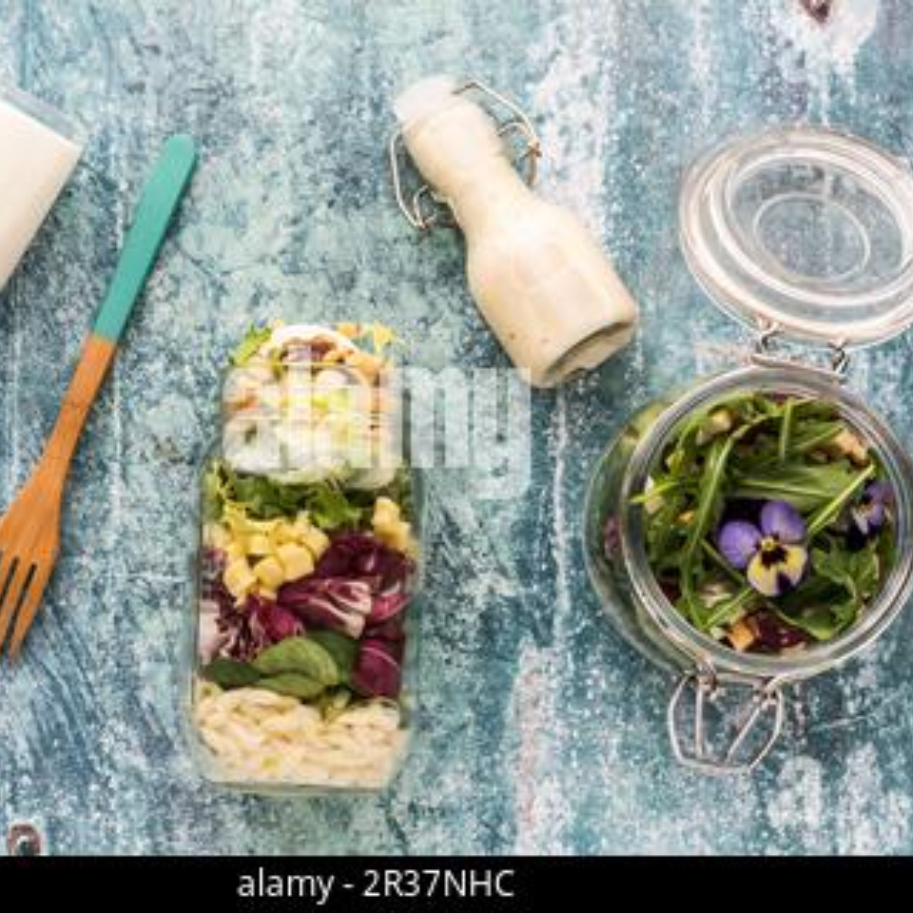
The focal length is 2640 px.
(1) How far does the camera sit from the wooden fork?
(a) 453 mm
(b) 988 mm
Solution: b
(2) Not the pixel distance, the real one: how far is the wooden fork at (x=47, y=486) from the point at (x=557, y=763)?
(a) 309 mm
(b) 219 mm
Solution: b
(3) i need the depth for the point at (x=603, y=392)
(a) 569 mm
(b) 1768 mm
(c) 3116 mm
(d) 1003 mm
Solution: d
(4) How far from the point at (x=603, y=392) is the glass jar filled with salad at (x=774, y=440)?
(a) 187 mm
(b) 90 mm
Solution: b
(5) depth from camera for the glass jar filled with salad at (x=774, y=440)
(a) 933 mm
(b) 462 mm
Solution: a
